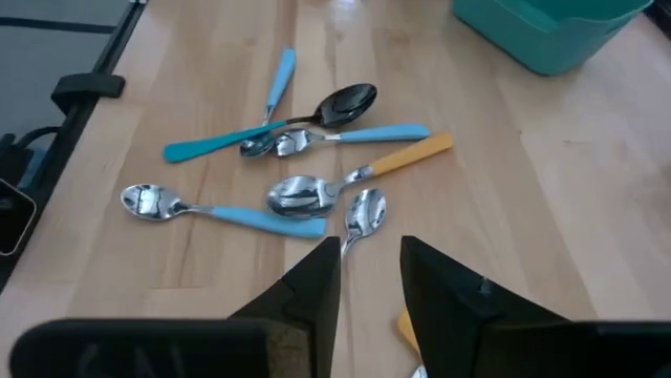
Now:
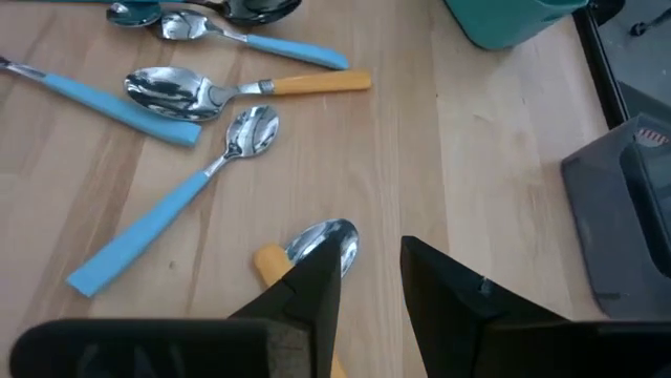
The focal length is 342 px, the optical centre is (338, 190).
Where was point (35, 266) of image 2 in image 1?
hidden
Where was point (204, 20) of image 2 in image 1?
[304, 132]
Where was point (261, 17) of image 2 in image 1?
[351, 114]
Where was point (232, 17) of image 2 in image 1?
[326, 123]
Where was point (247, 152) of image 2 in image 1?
[367, 231]
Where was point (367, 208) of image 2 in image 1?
[484, 257]
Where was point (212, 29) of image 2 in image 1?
[313, 138]
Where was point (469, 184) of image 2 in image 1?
[581, 210]
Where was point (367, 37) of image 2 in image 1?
[437, 102]
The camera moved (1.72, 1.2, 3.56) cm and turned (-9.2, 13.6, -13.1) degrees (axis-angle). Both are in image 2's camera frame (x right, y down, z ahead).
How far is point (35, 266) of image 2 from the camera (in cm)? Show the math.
Match in image 1: hidden, so can't triangulate
Depth ≈ 16.7 cm
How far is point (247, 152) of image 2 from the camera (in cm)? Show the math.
Match in image 1: (367, 231)
Lens distortion: small
Corrected for the turn = (367, 231) rotated by (9.2, -13.6, 13.1) degrees = (282, 172)
Shift in x = 282 - 247 = 35 px
Pixels from centre = 282 - 338 = -56 px
Depth = (focal length · move right - pixels from centre · move ahead) / shift = (342 · 1.72 - (-56) · 3.56) / 35 = (588.24 - (-199.36)) / 35 = 787.6 / 35 = 22.5 cm
